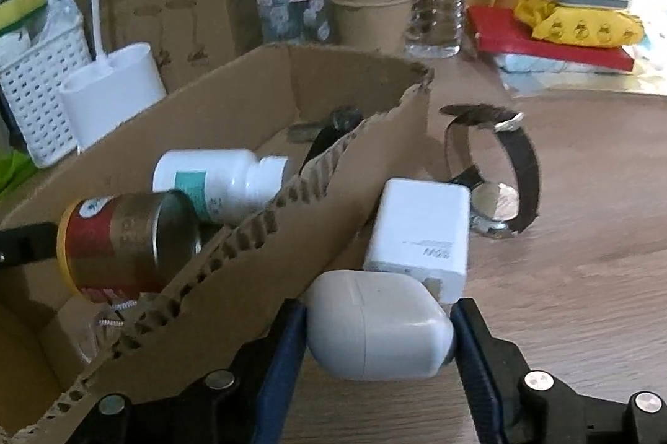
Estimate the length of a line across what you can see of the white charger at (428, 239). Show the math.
Physical size ≈ 4.5 cm
Opposite edges: (373, 227), (468, 248)
Size in the image = √((468 − 373)² + (248 − 227)²) = 97 px
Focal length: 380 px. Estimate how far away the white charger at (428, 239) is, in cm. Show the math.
Distance = focal length × physical size / size in the image = 380 × 4.5 / 97 = 17.6 cm
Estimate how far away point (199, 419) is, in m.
0.06
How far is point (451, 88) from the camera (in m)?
0.33
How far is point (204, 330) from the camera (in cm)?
11.8
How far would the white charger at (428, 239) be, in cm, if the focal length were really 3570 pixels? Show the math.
Distance = focal length × physical size / size in the image = 3570 × 4.5 / 97 = 165.6 cm
